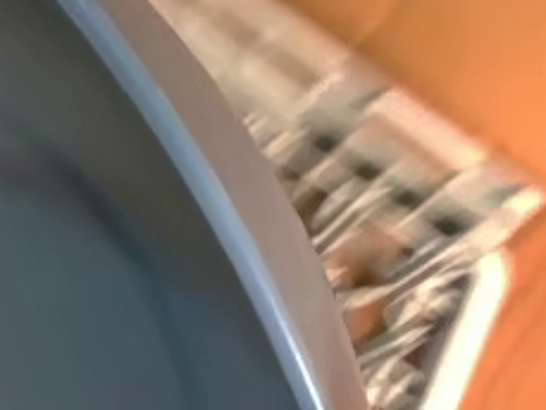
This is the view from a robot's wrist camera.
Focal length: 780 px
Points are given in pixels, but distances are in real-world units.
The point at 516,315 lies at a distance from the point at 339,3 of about 10 in.
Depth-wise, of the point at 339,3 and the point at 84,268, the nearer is the point at 84,268.
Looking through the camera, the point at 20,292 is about 6 in away.
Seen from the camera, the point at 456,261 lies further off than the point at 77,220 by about 13 in.
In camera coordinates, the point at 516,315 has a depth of 21 in.
